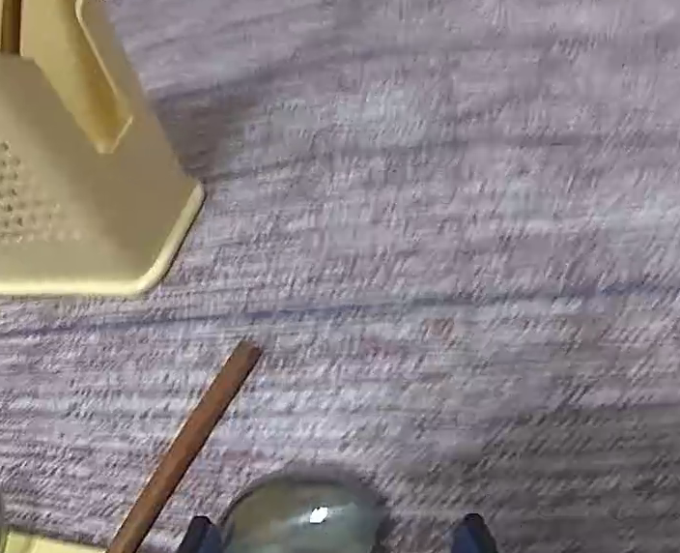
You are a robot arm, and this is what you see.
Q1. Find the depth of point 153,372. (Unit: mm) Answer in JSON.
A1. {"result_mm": 200}

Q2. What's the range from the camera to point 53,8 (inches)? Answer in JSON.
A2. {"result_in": 6.3}

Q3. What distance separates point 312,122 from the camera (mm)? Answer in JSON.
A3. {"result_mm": 269}

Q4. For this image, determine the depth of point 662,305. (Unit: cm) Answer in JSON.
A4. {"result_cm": 16.0}

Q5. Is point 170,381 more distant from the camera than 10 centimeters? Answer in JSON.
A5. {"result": true}

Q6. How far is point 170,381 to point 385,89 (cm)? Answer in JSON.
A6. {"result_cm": 16.6}

